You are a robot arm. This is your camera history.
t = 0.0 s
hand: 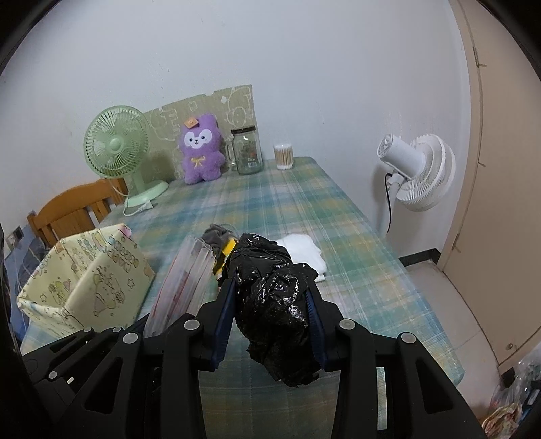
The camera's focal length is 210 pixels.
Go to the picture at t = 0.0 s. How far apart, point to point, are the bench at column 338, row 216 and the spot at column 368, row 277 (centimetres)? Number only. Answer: 14.5
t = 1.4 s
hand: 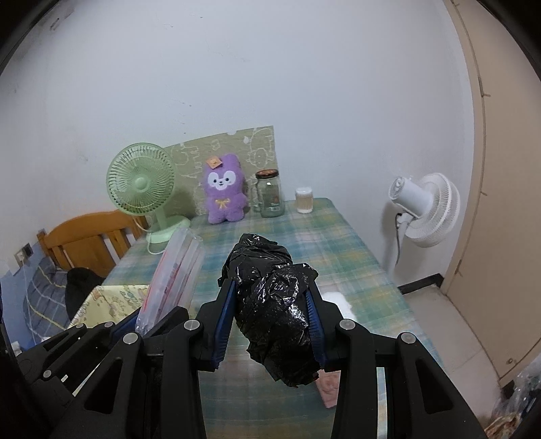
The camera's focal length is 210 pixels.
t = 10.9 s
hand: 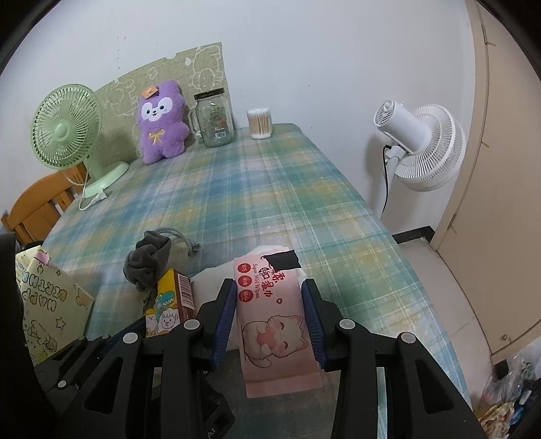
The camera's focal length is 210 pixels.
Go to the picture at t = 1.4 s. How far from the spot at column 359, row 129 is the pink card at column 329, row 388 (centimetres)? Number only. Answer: 76.0
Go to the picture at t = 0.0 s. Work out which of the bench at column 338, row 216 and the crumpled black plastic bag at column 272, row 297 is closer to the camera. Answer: crumpled black plastic bag
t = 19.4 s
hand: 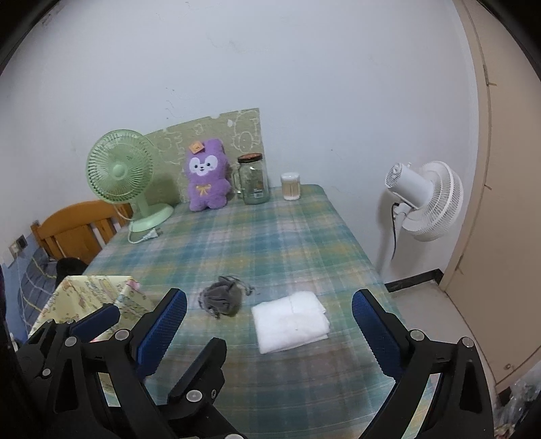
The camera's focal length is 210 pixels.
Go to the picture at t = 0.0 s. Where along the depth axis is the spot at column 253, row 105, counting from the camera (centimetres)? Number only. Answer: 58.6
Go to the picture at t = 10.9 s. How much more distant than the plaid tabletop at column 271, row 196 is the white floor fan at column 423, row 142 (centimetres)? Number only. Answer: 13.4
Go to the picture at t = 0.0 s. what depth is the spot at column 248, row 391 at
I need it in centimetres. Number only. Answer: 14.3
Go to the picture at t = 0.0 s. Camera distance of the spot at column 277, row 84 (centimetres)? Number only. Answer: 54.8
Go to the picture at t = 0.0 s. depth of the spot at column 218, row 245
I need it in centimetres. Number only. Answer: 26.2
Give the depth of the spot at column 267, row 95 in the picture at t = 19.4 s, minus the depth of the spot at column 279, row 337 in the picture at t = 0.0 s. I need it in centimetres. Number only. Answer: 44.3
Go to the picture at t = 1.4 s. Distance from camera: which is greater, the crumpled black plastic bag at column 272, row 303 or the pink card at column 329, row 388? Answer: pink card
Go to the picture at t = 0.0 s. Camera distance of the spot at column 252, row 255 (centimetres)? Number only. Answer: 13.2
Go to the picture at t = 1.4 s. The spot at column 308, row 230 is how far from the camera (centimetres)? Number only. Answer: 55.1
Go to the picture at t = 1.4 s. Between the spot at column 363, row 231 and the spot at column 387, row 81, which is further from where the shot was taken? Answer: spot at column 363, row 231
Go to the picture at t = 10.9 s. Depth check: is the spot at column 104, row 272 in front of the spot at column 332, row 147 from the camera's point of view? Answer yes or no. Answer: yes
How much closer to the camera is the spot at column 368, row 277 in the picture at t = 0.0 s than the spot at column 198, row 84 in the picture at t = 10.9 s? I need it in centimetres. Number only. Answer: 20.4
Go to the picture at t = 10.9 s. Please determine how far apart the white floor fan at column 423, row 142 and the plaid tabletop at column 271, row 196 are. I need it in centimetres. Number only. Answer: 47.8
